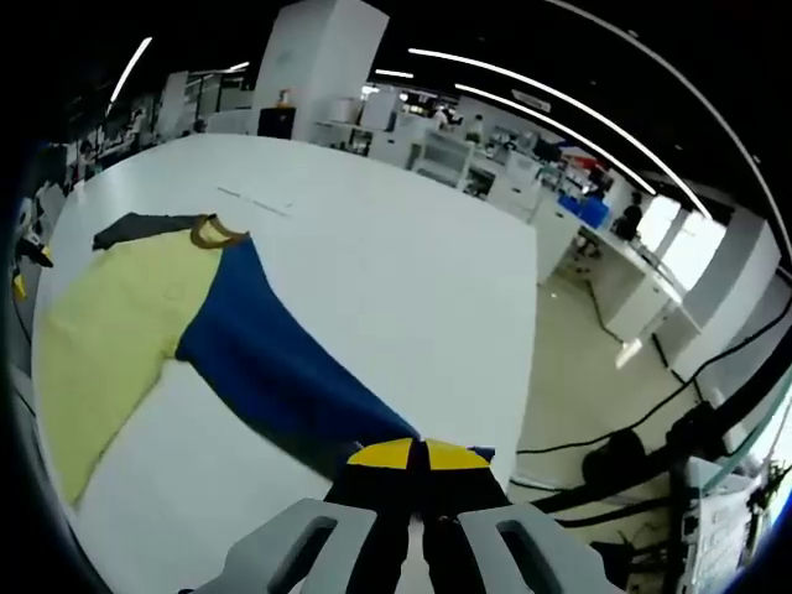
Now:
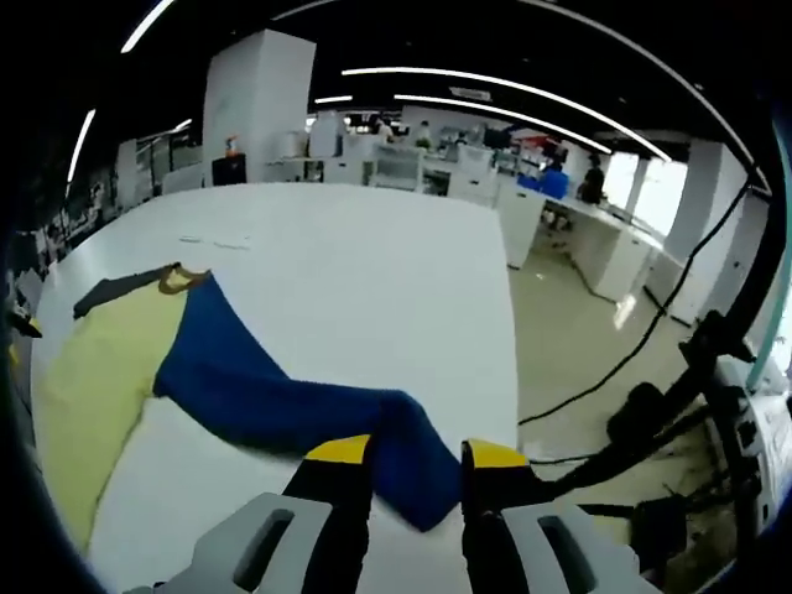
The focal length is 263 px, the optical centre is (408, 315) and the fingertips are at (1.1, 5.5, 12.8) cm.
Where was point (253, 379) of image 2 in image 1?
[281, 362]
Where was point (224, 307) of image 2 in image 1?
[260, 276]
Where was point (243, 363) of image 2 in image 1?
[274, 342]
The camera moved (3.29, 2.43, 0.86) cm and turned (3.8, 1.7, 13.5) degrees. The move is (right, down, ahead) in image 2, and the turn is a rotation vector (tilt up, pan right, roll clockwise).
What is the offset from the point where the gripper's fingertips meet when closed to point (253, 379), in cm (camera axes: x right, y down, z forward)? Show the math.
Match in image 1: (281, 362)
Lens distortion: too large to triangulate
Estimated depth ≈ 17.5 cm
Right of the camera ≈ -12.1 cm
Down from the camera ≈ 5.0 cm
From the fingertips = (right, down, depth) − fingertips = (-12.1, 5.0, 17.5) − (1.1, 5.5, 12.8) = (-13.2, -0.5, 4.7) cm
Is that point where the fingertips would close? no
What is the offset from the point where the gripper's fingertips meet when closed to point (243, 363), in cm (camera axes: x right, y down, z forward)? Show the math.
Match in image 1: (274, 342)
Lens distortion: too large to triangulate
Estimated depth ≈ 20.2 cm
Right of the camera ≈ -14.9 cm
Down from the camera ≈ 4.3 cm
From the fingertips = (right, down, depth) − fingertips = (-14.9, 4.3, 20.2) − (1.1, 5.5, 12.8) = (-16.0, -1.2, 7.4) cm
Is that point where the fingertips would close? no
